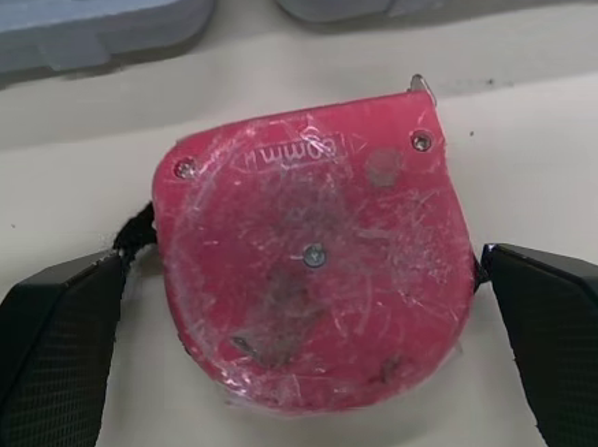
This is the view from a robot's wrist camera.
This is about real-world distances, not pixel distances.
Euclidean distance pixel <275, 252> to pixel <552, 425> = 4.9 cm
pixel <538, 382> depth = 8.7 cm
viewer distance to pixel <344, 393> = 8.8 cm
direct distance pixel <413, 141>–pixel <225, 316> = 4.4 cm
